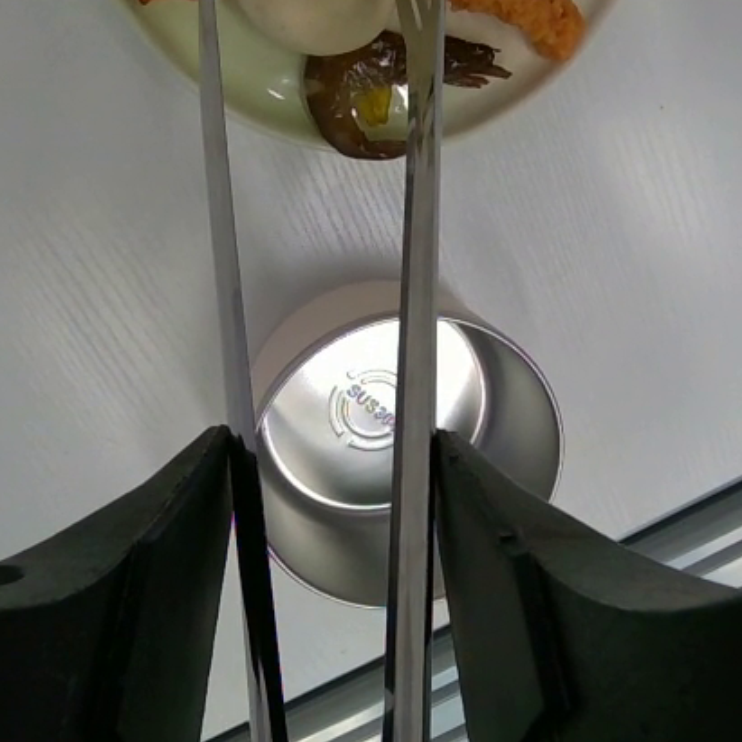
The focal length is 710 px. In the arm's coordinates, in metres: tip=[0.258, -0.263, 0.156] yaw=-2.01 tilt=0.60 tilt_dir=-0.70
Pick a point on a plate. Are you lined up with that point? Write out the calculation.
Plate: at (260, 69)
Where the gripper would land if lowered straight down: (277, 302)
Offset right in the picture ≈ -0.006 m
Offset up in the picture ≈ 0.088 m
Picture right, in the arm's axes = (cos(yaw), sin(yaw)) = (cos(-2.01), sin(-2.01)) = (-0.425, -0.905)
Picture up, in the arm's axes = (-sin(yaw), cos(yaw)) = (0.905, -0.425)
Move = offset right · picture right + offset up · picture up = -0.006 · (-0.425, -0.905) + 0.088 · (0.905, -0.425) = (0.082, -0.032) m
Target = tip + move = (0.258, -0.263) + (0.082, -0.032) = (0.340, -0.295) m
Distance to move = √(0.082² + (-0.032)²) = 0.088 m
Lined up (within 0.02 m)? 0.088 ≥ 0.02, so no
